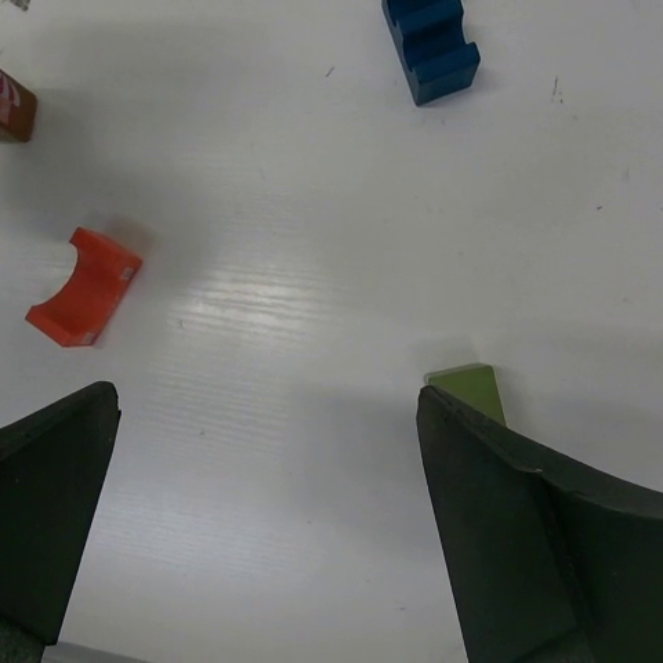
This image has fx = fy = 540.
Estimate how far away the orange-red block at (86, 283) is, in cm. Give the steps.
Real size ≈ 6.2 cm
Opposite edges: (53, 339), (112, 240)
Size in pixels = √((112 - 53)² + (339 - 240)²) = 115 px
Distance = focal length × real size / size in pixels = 540 × 6.2 / 115 = 29.1 cm
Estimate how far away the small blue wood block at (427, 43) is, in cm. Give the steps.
Real size ≈ 3.2 cm
Opposite edges: (399, 53), (462, 32)
Size in pixels = √((462 - 399)² + (53 - 32)²) = 66 px
Distance = focal length × real size / size in pixels = 540 × 3.2 / 66 = 26.2 cm
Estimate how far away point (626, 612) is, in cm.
5.9
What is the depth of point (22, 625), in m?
0.098
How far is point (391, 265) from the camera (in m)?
0.286
